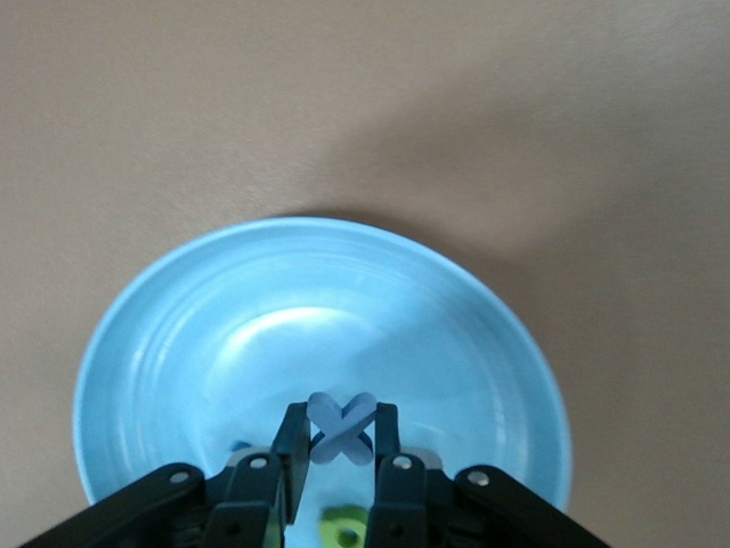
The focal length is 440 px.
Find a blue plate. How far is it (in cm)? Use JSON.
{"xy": [267, 313], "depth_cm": 18.6}
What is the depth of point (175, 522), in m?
0.104
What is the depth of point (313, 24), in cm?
16.5
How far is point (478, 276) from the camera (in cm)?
18.0
